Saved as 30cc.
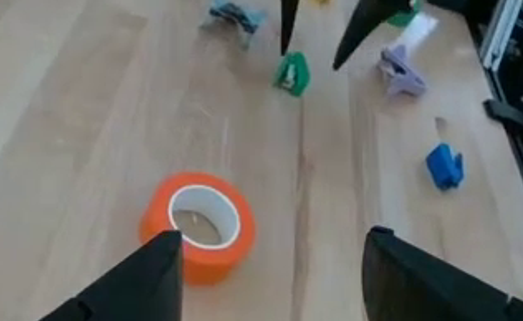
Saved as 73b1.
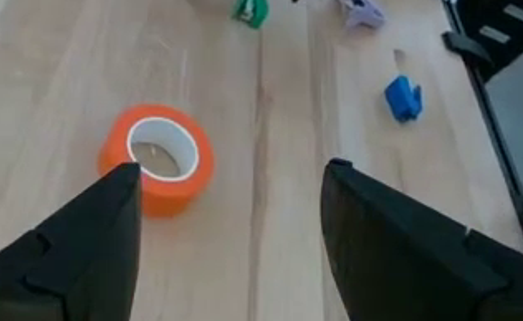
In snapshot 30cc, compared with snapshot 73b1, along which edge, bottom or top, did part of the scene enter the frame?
top
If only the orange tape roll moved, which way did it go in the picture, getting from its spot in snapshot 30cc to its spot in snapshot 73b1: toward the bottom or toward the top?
toward the top
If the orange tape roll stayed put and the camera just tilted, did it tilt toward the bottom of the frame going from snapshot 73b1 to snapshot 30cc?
no
